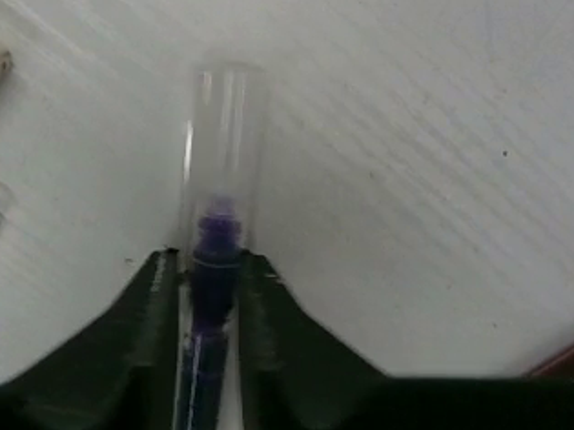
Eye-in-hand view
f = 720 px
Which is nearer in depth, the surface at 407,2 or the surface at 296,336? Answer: the surface at 296,336
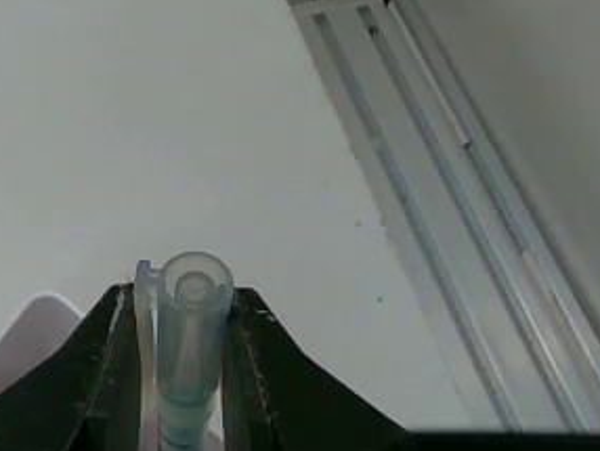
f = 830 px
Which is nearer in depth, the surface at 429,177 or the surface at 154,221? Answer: the surface at 154,221
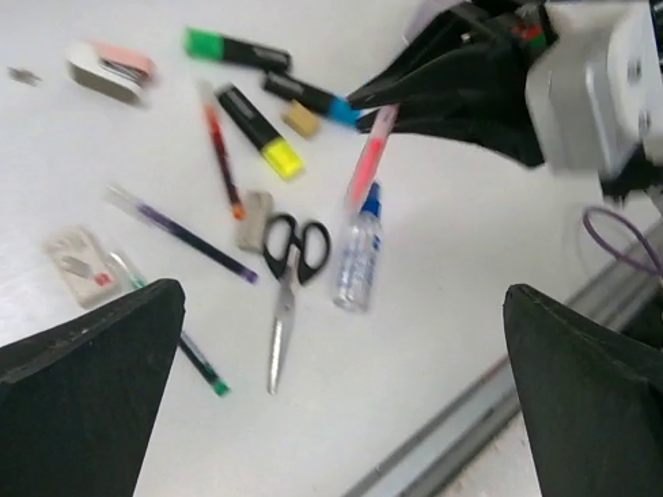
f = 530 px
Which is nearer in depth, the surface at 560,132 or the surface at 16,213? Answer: the surface at 560,132
